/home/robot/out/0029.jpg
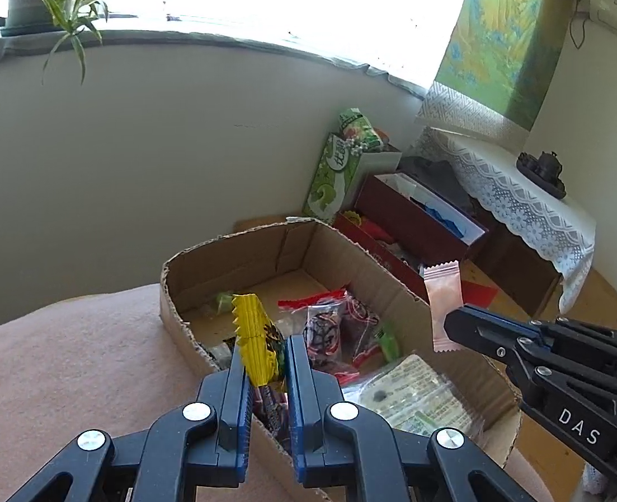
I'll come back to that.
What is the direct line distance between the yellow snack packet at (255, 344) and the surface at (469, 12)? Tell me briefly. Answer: approx 47.1 inches
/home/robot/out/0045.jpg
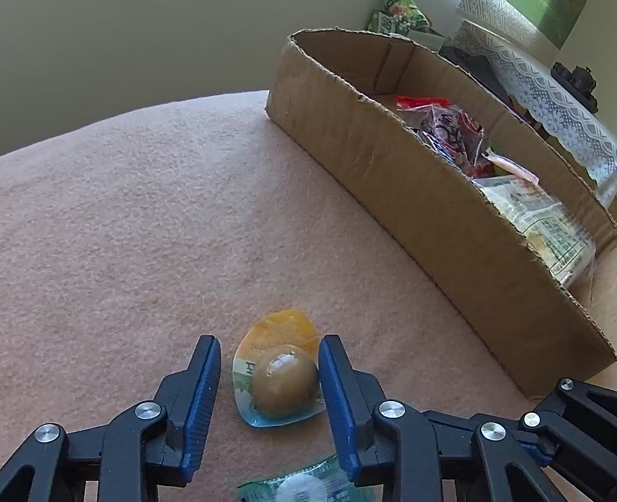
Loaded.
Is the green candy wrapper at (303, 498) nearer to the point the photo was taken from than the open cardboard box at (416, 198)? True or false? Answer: true
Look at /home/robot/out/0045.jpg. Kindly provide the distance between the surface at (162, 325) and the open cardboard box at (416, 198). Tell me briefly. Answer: ~5.1 inches
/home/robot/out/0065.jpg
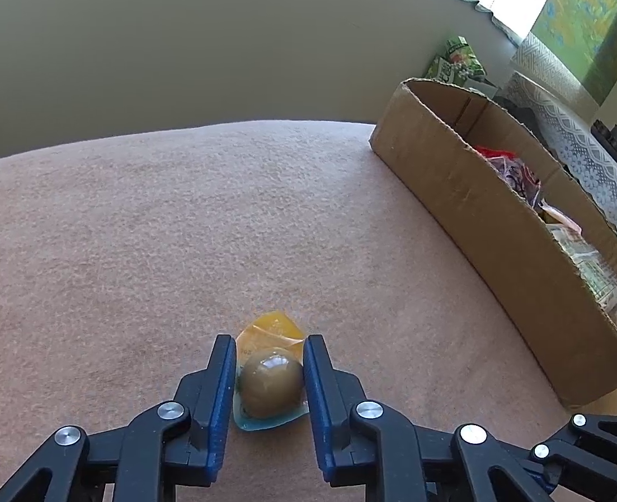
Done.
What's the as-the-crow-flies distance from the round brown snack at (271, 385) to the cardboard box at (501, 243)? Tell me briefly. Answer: Around 6.3 inches, point to point.
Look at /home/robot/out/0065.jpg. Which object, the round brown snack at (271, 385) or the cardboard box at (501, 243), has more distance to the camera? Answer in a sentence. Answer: The cardboard box is farther.
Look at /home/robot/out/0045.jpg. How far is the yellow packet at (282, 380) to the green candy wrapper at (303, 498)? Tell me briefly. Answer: Around 1.8 inches.
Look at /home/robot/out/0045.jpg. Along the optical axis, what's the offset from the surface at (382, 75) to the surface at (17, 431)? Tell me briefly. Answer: Around -7.9 inches, I think.
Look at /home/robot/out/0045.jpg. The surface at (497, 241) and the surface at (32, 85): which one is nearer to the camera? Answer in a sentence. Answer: The surface at (497, 241) is closer.
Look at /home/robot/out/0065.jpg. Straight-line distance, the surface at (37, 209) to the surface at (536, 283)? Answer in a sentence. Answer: The distance is about 11.1 inches.
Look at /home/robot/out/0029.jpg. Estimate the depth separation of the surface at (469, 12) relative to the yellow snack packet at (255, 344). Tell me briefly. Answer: About 28.2 inches.
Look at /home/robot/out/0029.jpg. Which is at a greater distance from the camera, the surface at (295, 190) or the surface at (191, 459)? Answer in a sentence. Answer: That's the surface at (295, 190).
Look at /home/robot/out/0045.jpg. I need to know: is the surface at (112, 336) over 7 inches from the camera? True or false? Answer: false
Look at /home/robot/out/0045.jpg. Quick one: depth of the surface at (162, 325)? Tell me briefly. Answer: Roughly 5.0 inches.
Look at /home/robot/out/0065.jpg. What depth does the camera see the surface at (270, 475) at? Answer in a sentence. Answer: The depth is 4.2 inches.
